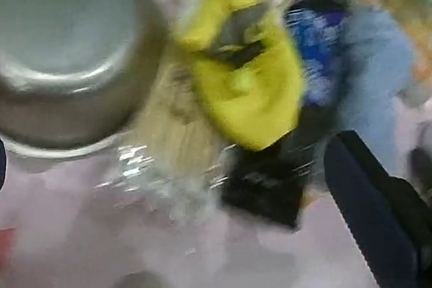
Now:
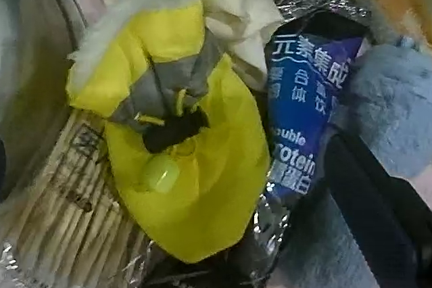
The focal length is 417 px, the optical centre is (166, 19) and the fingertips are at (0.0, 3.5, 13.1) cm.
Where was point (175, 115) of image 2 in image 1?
[248, 43]
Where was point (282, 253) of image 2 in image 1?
[317, 152]
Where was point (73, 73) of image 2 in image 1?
[175, 25]
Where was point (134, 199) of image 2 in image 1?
[220, 107]
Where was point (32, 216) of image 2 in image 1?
[150, 129]
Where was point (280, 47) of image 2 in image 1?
[292, 17]
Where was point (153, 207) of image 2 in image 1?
[235, 109]
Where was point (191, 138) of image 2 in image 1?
[259, 56]
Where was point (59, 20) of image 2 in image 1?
[149, 2]
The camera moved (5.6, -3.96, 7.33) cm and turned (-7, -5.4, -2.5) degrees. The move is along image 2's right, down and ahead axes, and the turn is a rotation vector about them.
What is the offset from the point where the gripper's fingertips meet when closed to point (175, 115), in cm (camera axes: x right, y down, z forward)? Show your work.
In image 1: (248, 43)
Lens distortion: small
With the camera's turn undone = (248, 43) rotated by (7, 5.4, 2.5) degrees = (290, -4)
Disparity in y = -4 - 115 = -119 px
Pixels from centre = -4 - 19 = -23 px
Depth = (focal length * move down - pixels from centre * move ahead) / disparity = (417 * (-3.96) - (-23) * 7.33) / (-119) = (-1651.32 - (-168.59)) / (-119) = -1482.73 / (-119) = 12.5 cm
Right of the camera = (x - centre x) * depth / focal length = (175 - 166) * 12.5 / 417 = 0.3 cm
Down from the camera = (y - centre y) * depth / focal length = (115 - 19) * 12.5 / 417 = 2.9 cm
From the fingertips = (right, down, depth) - fingertips = (0.3, 2.9, 12.5) - (0.0, 3.5, 13.1) = (0.3, -0.6, -0.6) cm
Between the fingers? yes
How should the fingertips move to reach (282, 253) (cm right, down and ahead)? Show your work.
In image 1: (317, 152)
Lens distortion: too large to triangulate
Depth by eye ≈ 13.8 cm
Right of the camera ≈ 4.5 cm
Down from the camera ≈ 9.0 cm
From the fingertips = (right, down, depth) - fingertips = (4.5, 9.0, 13.8) - (0.0, 3.5, 13.1) = (4.5, 5.5, 0.7) cm
Between the fingers? no
